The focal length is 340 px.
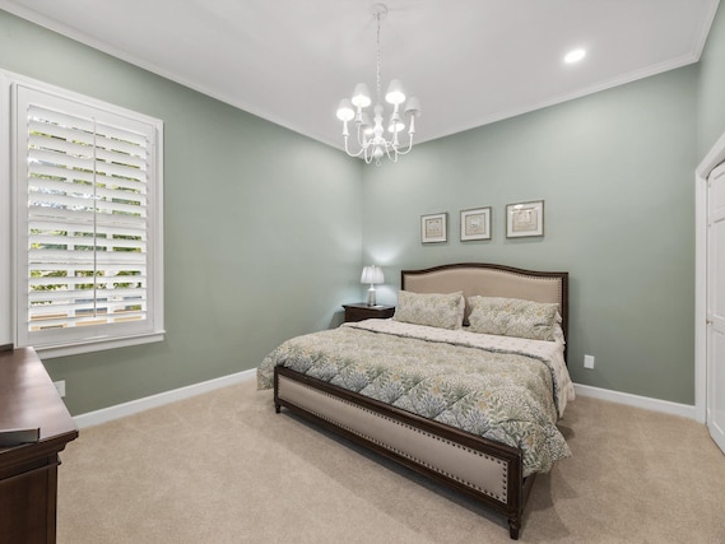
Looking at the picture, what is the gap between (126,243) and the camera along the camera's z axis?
9.06 ft

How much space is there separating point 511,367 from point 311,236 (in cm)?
295

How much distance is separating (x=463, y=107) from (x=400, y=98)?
164 cm

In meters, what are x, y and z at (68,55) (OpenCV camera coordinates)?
(-2.15, -1.59, 2.53)

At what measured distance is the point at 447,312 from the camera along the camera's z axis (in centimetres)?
341

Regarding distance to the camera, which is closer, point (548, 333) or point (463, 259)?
point (548, 333)

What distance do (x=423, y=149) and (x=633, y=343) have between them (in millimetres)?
3127

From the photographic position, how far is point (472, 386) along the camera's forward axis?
180 cm

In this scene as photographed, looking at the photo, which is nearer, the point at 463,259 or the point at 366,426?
the point at 366,426

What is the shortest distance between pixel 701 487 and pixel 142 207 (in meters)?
4.26

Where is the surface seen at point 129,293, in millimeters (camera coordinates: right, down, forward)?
(-1886, 177, 2786)

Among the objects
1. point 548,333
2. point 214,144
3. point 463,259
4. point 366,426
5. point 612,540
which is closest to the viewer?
point 612,540

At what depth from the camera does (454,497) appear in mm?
1826

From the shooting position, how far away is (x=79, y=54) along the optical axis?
2585 mm

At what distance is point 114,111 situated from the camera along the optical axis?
2.72 m

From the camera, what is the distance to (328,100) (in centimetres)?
341

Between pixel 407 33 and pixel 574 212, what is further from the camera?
pixel 574 212

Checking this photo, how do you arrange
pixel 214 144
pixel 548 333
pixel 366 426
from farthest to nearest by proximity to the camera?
pixel 214 144
pixel 548 333
pixel 366 426

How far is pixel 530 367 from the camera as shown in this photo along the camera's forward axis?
210 centimetres

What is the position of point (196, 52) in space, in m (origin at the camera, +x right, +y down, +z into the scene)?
(-1.33, -1.77, 2.75)

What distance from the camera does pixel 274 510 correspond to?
176 cm

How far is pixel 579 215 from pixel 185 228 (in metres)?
3.74

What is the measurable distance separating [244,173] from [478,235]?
2.68 metres
